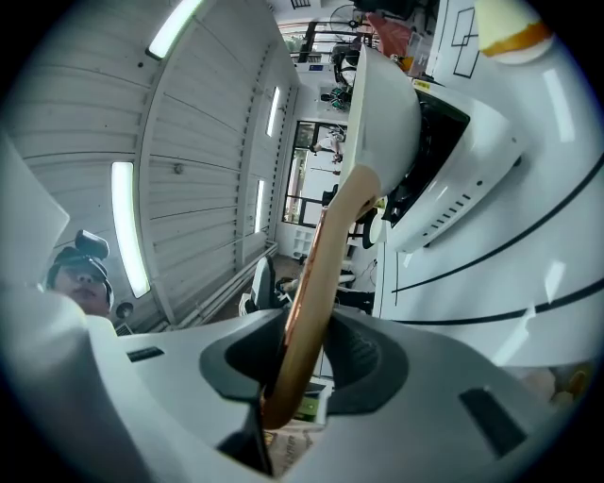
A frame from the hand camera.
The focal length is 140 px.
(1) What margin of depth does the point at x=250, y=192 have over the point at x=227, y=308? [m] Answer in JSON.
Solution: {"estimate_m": 0.73}
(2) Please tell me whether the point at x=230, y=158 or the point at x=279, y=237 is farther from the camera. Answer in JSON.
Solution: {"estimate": "point at x=279, y=237"}
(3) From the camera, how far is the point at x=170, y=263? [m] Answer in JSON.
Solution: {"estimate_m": 1.54}
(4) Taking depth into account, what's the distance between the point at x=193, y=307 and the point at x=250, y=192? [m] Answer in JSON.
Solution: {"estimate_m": 2.63}
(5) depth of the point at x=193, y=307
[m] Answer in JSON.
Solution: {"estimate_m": 2.04}
